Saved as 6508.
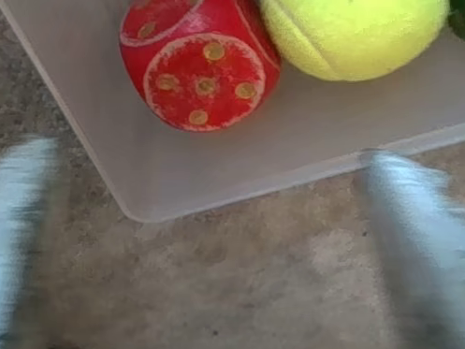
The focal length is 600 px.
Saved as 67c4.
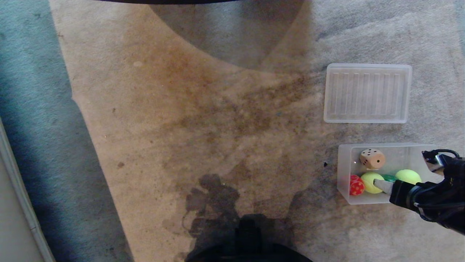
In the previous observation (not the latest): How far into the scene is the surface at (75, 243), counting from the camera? 36.7 centimetres.
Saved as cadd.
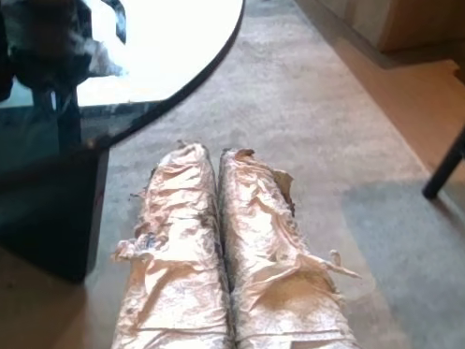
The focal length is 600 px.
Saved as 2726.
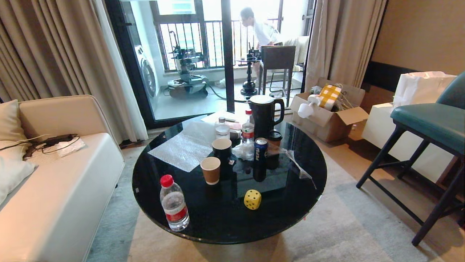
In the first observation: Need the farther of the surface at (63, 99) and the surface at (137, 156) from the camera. The surface at (137, 156).
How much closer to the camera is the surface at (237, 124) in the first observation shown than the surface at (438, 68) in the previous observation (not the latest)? 131.5 centimetres.
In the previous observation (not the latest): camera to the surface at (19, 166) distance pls 49.7 centimetres.
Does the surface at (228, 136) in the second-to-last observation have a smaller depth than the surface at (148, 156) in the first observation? Nope.
